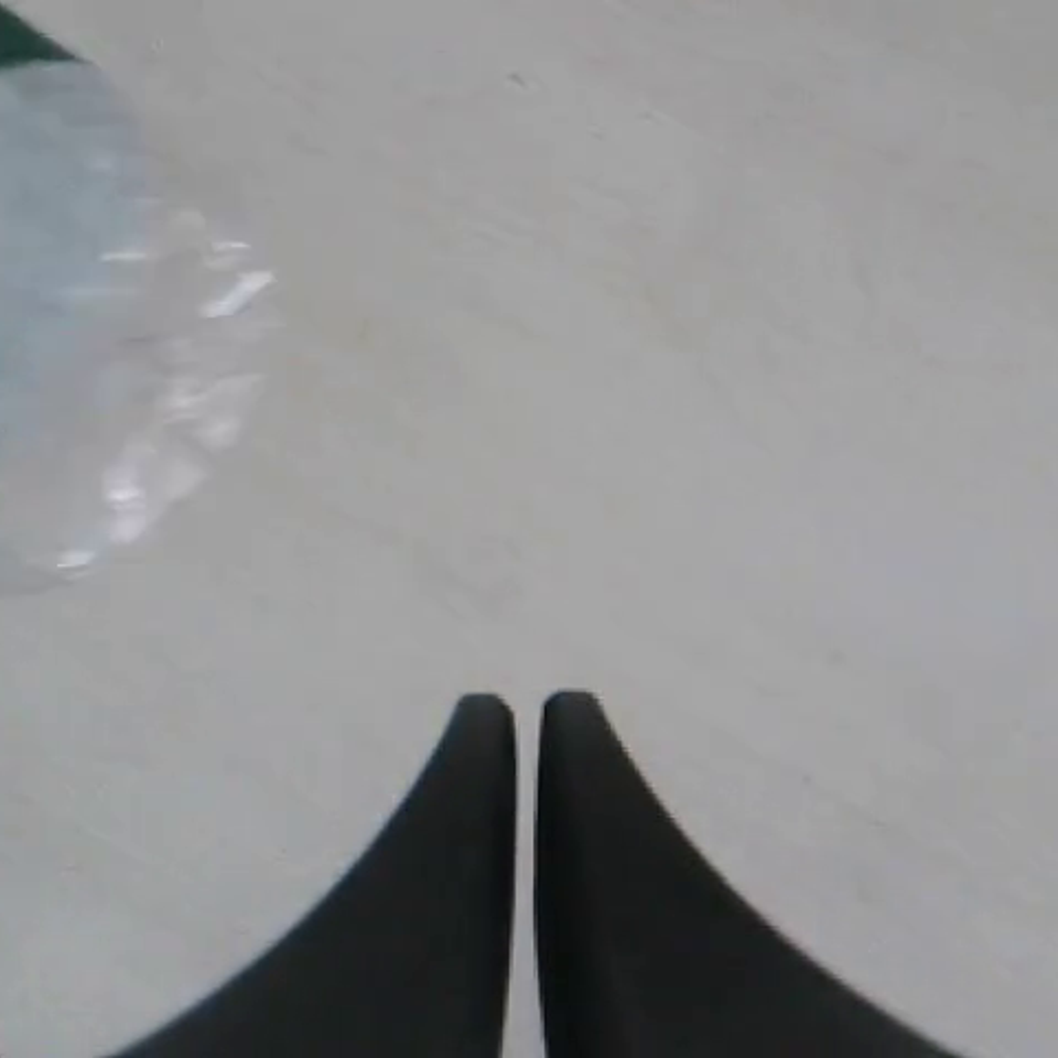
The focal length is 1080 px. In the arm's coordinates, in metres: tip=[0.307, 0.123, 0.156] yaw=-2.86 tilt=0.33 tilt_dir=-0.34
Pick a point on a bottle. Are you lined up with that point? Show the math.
Bottle: pixel (45, 320)
Going straight down, the gripper lands at: (687, 512)
Gap right in the picture: about -0.185 m
Gap up in the picture: about 0.041 m
Picture right, in the arm's axes = (cos(yaw), sin(yaw)) = (cos(-2.86), sin(-2.86)) = (-0.961, -0.278)
Picture up, in the arm's axes = (-sin(yaw), cos(yaw)) = (0.278, -0.961)
Move = gap right * picture right + gap up * picture up = -0.185 * (-0.961, -0.278) + 0.041 * (0.278, -0.961) = (0.189, 0.012) m
New position = tip + move = (0.307, 0.123) + (0.189, 0.012) = (0.496, 0.135) m
Distance to move = sqrt(0.189^2 + 0.012^2) = 0.189 m
Lined up (within 0.02 m)? 0.189 >= 0.02, so no
